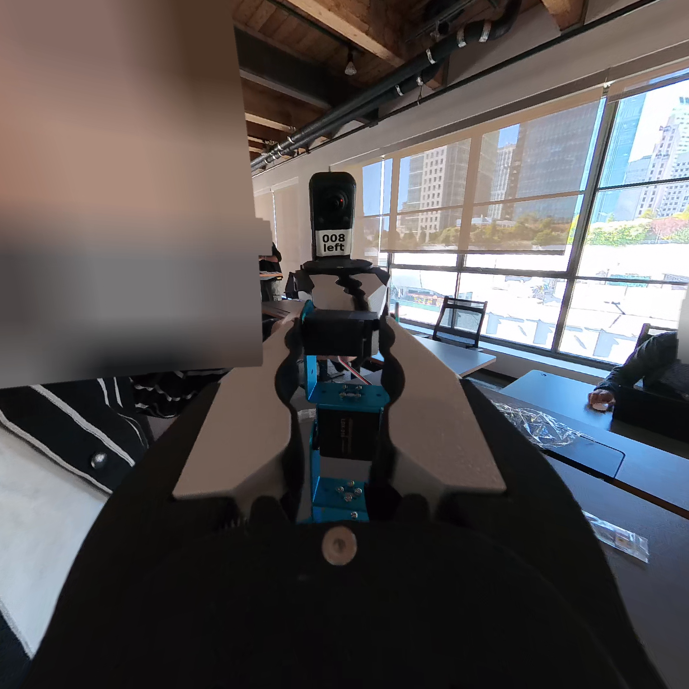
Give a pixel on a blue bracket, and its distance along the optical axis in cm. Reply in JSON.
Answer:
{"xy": [348, 391], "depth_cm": 20.0}

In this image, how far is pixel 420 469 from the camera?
2.62 inches

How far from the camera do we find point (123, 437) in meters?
0.288

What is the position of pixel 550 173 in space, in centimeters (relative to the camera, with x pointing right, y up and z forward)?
(206.4, 171.1, 289.8)

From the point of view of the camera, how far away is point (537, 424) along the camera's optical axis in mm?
572

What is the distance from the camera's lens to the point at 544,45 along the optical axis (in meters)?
2.166

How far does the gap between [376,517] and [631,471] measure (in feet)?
1.643

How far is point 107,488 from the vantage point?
0.810 feet

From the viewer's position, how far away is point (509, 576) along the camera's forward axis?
46 mm

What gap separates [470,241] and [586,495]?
374.7 cm

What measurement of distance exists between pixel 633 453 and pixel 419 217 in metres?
4.123

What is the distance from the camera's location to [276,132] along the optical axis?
15.639 feet

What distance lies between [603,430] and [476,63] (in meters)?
3.965

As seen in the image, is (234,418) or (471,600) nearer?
(471,600)

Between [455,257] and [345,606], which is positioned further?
[455,257]

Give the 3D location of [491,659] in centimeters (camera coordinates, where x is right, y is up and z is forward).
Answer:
(2.0, -4.2, 3.9)

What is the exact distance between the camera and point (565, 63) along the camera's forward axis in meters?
2.447

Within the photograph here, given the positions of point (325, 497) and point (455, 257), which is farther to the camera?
point (455, 257)
